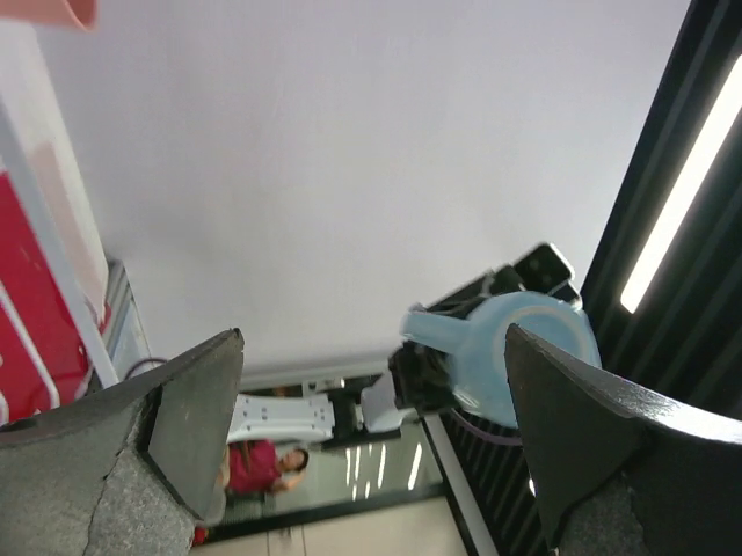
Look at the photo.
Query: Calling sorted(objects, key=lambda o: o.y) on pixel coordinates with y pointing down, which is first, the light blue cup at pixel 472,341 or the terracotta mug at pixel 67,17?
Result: the terracotta mug
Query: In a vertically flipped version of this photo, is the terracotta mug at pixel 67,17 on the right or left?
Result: left
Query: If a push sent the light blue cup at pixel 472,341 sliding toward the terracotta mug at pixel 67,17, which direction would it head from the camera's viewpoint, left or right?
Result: left
